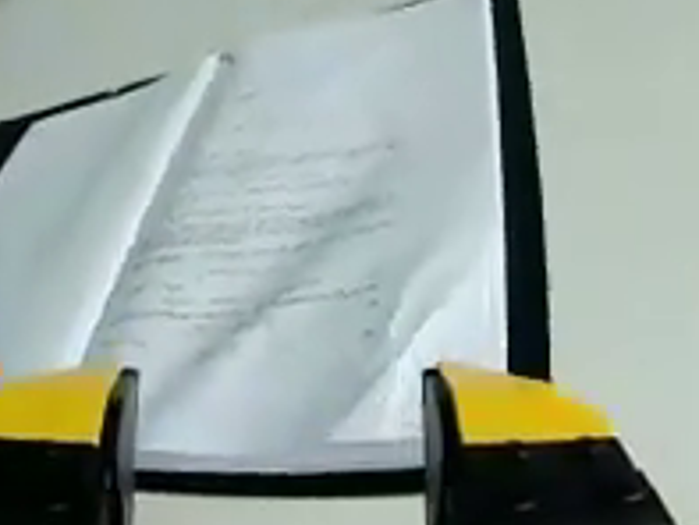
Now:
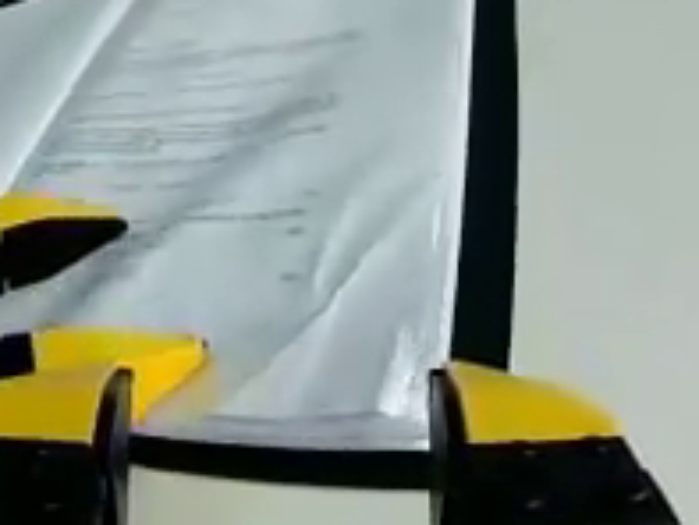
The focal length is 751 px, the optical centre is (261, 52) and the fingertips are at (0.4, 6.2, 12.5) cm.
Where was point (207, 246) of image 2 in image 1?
[299, 320]
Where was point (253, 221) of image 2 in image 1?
[335, 298]
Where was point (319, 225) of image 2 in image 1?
[390, 296]
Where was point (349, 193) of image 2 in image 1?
[412, 269]
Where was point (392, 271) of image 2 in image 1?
[453, 326]
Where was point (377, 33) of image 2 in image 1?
[421, 137]
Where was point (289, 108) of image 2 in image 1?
[355, 206]
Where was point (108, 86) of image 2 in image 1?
[187, 188]
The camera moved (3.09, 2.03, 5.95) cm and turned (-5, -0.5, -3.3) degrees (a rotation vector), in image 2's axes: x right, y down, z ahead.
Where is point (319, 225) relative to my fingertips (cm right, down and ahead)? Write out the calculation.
Match in image 1: (390, 296)
Lens distortion: too large to triangulate
Depth by eye ≈ 21.0 cm
Right of the camera ≈ 1.6 cm
Down from the camera ≈ 5.0 cm
Offset = (right, down, depth) - fingertips = (1.6, 5.0, 21.0) - (0.4, 6.2, 12.5) = (1.2, -1.2, 8.5) cm
Between the fingers? no
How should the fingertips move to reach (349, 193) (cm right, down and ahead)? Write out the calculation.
Match in image 1: (412, 269)
Lens distortion: too large to triangulate
Depth by eye ≈ 21.7 cm
Right of the camera = (x - centre x) · depth / focal length = (349 - 261) · 21.7 / 751 = 2.5 cm
Down from the camera = (y - centre y) · depth / focal length = (193 - 52) · 21.7 / 751 = 4.1 cm
Offset = (right, down, depth) - fingertips = (2.5, 4.1, 21.7) - (0.4, 6.2, 12.5) = (2.1, -2.1, 9.2) cm
Between the fingers? no
